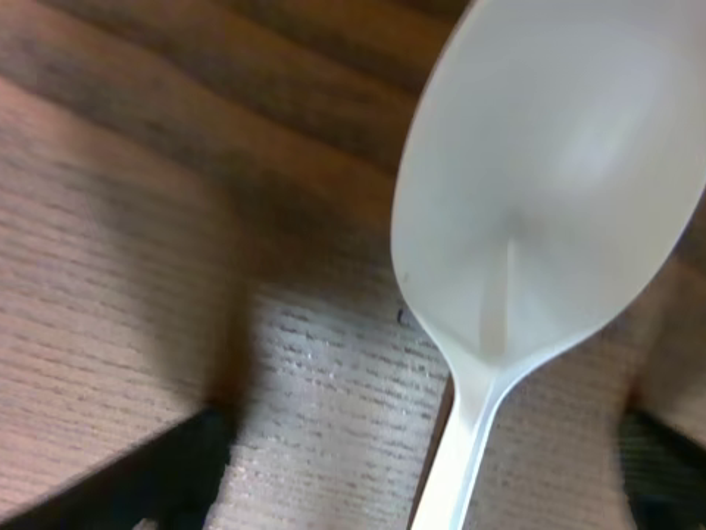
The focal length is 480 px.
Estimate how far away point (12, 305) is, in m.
0.08
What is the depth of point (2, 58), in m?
0.06
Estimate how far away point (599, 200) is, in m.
0.07
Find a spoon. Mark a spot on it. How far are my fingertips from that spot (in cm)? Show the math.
Where the fingertips would meet: at (412, 434), depth ~ 9.5 cm
Spoon: at (565, 139), depth ~ 6.6 cm
Ahead = object depth - fingertip depth = 6.6 - 9.5 = -2.9 cm
Right of the fingertips ~ 2.2 cm
Down from the fingertips ~ -5.1 cm
Distance = sqrt(ahead**2 + right**2 + down**2) = sqrt((-2.9)**2 + 2.2**2 + (-5.1)**2) = 6.3 cm
